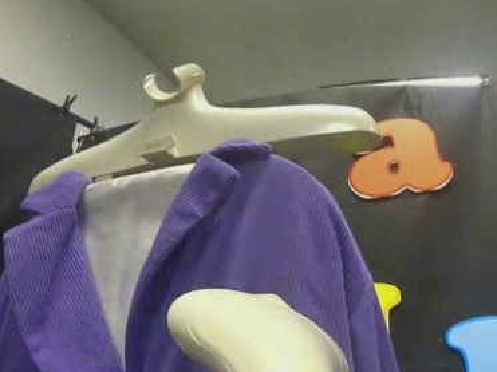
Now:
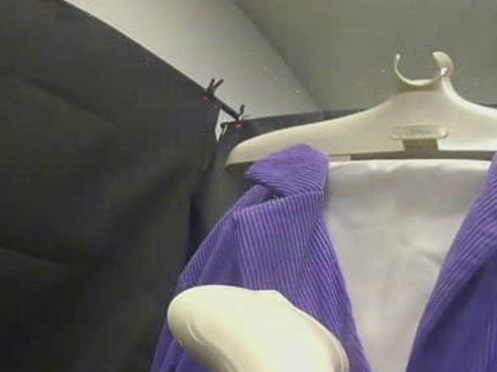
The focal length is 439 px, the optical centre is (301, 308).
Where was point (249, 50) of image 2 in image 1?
[107, 58]
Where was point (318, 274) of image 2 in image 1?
[76, 281]
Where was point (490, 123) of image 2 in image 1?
[226, 124]
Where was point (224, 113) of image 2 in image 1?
[81, 126]
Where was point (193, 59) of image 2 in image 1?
[48, 78]
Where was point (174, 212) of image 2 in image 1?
hidden
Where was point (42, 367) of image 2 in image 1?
out of view
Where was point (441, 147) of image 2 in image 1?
[175, 155]
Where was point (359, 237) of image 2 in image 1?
[106, 245]
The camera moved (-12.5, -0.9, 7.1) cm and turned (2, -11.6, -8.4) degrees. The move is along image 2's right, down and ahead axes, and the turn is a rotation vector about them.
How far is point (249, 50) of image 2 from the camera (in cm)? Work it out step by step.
Same point in image 1: (107, 58)
Lens distortion: too large to triangulate
Depth ≈ 211.3 cm
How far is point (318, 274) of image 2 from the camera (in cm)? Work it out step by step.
Same point in image 1: (76, 281)
Lens distortion: too large to triangulate
Depth ≈ 27.1 cm
